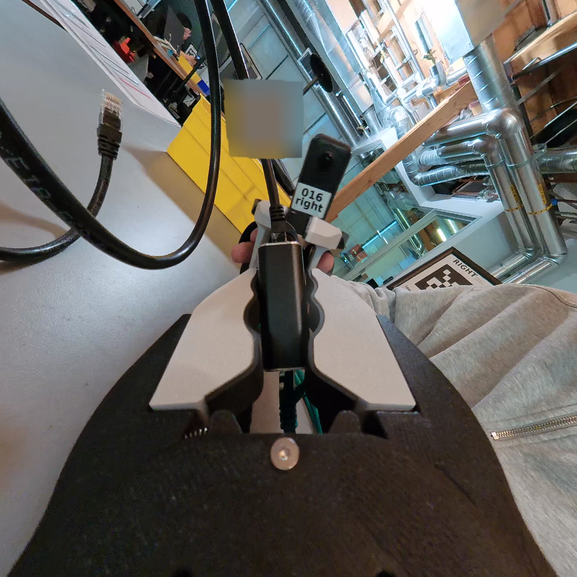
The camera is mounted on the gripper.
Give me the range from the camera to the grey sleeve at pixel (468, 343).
33.7 cm.
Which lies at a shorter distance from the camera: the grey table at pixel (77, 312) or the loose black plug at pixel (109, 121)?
The grey table.
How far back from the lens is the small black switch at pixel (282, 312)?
10.6 cm.
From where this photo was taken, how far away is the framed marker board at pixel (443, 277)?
91.3 cm.
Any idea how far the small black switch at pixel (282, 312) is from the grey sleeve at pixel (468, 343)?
34.9 cm.
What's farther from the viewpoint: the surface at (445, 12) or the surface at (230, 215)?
The surface at (445, 12).
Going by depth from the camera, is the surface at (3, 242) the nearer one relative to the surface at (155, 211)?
Yep.
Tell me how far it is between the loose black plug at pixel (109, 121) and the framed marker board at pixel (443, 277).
103.4 cm.
